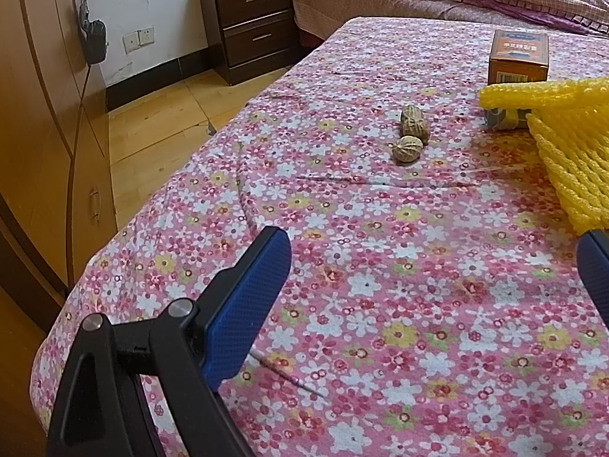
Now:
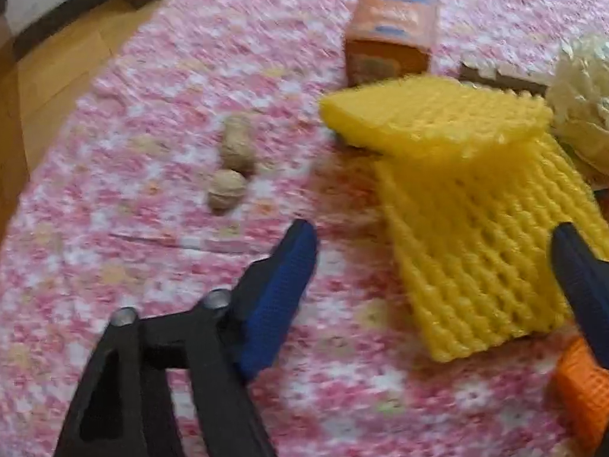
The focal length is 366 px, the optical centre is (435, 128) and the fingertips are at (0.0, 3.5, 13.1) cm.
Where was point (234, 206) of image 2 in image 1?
[414, 161]
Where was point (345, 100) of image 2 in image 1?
[498, 87]
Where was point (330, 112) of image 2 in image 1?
[489, 94]
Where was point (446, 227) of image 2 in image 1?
[575, 146]
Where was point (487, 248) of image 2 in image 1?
[602, 159]
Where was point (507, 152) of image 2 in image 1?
[607, 110]
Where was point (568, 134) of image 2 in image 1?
out of view
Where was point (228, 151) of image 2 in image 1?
[411, 124]
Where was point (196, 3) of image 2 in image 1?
[346, 50]
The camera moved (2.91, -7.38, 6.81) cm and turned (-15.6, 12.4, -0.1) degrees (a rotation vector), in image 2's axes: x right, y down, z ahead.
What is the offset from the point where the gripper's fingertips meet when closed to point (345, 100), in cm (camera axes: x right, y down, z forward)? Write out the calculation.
Match in image 1: (498, 87)
Lens distortion: small
With the camera's turn undone = (498, 87) rotated by (15.6, -12.4, 0.1) degrees = (419, -19)
Disparity in y = -19 - 100 = -119 px
Pixels from centre = -19 - 128 = -147 px
Depth = (focal length × move down - pixels from centre × move ahead) / disparity = (366 × (-7.38) - (-147) × 6.81) / (-119) = (-2701.08 - (-1001.07)) / (-119) = -1700.01 / (-119) = 14.3 cm
Right of the camera = (x - centre x) × depth / focal length = (345 - 435) × 14.3 / 366 = -3.5 cm
Down from the camera = (y - centre y) × depth / focal length = (100 - 128) × 14.3 / 366 = -1.1 cm
Offset = (right, down, depth) - fingertips = (-3.5, -1.1, 14.3) - (0.0, 3.5, 13.1) = (-3.5, -4.6, 1.2) cm
Would the fingertips close on that exact spot? no
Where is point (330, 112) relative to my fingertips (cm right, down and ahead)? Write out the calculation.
Match in image 1: (489, 94)
Lens distortion: small
With the camera's turn undone = (489, 94) rotated by (15.6, -12.4, 0.1) degrees = (410, -11)
Disparity in y = -11 - 112 = -123 px
Pixels from centre = -11 - 128 = -139 px
Depth = (focal length × move down - pixels from centre × move ahead) / disparity = (366 × (-7.38) - (-139) × 6.81) / (-123) = (-2701.08 - (-946.59)) / (-123) = -1754.49 / (-123) = 14.3 cm
Right of the camera = (x - centre x) × depth / focal length = (330 - 435) × 14.3 / 366 = -4.1 cm
Down from the camera = (y - centre y) × depth / focal length = (112 - 128) × 14.3 / 366 = -0.6 cm
Offset = (right, down, depth) - fingertips = (-4.1, -0.6, 14.3) - (0.0, 3.5, 13.1) = (-4.1, -4.1, 1.2) cm
Would the fingertips close on that exact spot? no
